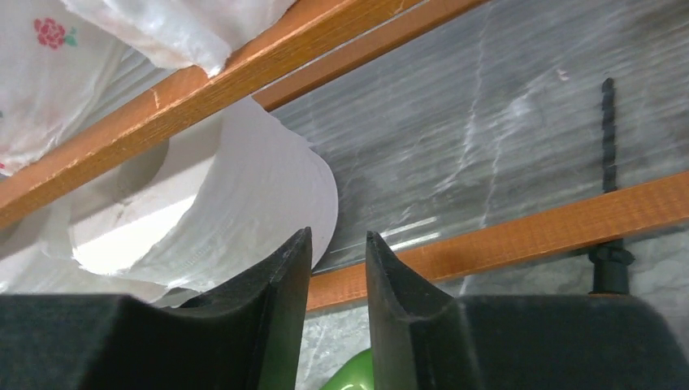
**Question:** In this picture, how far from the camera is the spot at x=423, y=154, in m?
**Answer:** 0.237m

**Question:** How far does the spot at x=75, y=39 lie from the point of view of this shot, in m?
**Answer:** 0.123m

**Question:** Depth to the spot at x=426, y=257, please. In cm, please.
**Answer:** 19.1cm

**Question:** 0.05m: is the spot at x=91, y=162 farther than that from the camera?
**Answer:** Yes

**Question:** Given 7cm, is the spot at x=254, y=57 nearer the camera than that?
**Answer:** No

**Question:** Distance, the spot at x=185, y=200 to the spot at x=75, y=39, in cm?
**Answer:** 6.8cm

